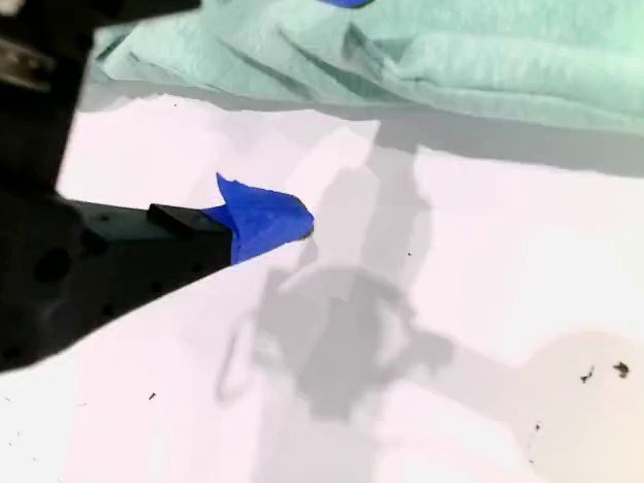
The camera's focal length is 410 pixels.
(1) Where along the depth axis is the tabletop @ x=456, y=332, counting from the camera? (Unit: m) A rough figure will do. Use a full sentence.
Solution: Along the camera's viewing axis, the tabletop @ x=456, y=332 is 0.11 m out.
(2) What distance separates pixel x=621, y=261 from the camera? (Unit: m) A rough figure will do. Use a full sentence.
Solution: The depth of pixel x=621, y=261 is 0.09 m.
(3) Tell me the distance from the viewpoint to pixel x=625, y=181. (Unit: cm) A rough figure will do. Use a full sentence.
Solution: The distance between the lens and pixel x=625, y=181 is 9 cm.
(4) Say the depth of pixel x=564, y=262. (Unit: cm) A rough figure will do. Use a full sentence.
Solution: In camera coordinates, pixel x=564, y=262 has a depth of 10 cm.
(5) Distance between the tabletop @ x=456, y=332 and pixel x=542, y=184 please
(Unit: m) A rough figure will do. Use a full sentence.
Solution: The actual distance between the tabletop @ x=456, y=332 and pixel x=542, y=184 is close to 0.05 m.
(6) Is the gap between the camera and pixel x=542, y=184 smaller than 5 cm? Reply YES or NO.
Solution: NO
